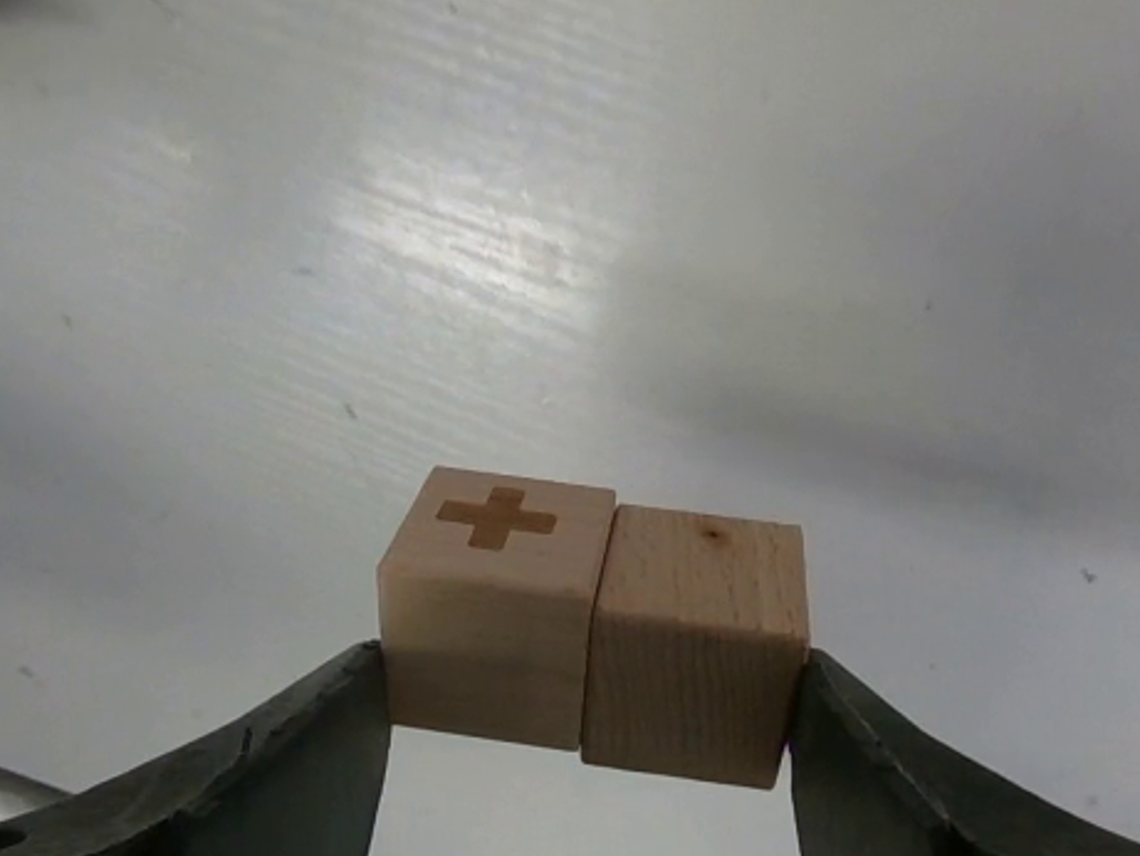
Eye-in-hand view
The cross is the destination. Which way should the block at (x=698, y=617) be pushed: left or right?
left
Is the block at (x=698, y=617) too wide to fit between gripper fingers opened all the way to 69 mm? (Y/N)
N
